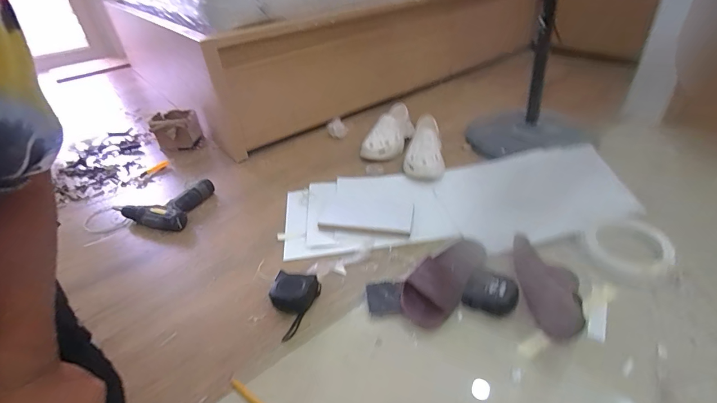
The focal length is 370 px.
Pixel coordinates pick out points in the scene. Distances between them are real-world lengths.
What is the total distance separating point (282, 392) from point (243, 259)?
33.5cm

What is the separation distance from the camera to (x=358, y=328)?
66.0 cm

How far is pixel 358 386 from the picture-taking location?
573 millimetres

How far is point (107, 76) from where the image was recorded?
2.208m

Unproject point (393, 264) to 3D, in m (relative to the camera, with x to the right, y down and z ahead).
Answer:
(0.075, 0.135, 0.782)

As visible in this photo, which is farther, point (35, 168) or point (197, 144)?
point (197, 144)

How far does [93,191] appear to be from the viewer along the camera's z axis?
1118 millimetres

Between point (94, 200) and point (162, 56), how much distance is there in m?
0.680

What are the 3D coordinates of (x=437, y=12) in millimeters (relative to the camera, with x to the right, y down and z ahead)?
(294, -710, 1379)

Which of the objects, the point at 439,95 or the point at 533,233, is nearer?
the point at 533,233

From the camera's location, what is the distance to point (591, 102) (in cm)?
162.9

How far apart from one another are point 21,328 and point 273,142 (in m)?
0.952

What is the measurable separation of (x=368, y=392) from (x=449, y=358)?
0.144m

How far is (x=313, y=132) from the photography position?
1306 millimetres

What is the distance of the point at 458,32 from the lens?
4.952ft

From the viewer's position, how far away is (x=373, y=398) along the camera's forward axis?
0.557 metres

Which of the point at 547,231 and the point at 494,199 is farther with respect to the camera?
the point at 494,199

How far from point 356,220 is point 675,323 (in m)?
0.626

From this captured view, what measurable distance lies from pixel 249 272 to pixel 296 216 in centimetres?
19.9

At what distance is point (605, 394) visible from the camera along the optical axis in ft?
1.749

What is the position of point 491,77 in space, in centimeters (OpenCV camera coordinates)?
(50.9, -47.4, 140.5)

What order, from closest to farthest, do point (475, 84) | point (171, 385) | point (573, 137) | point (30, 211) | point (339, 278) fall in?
point (30, 211) < point (171, 385) < point (339, 278) < point (573, 137) < point (475, 84)

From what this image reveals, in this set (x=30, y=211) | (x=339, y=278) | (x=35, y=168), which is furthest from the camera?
(x=339, y=278)
